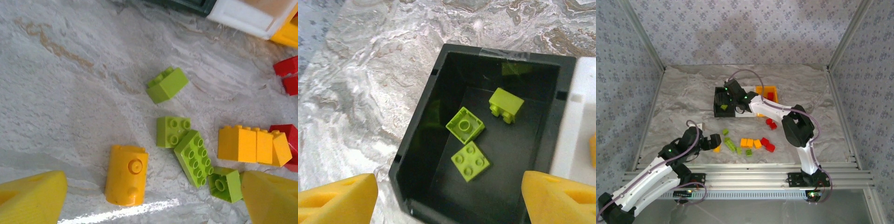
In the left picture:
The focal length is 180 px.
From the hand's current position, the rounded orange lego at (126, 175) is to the left.
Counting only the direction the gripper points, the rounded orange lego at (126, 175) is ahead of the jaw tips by 4.6 centimeters.
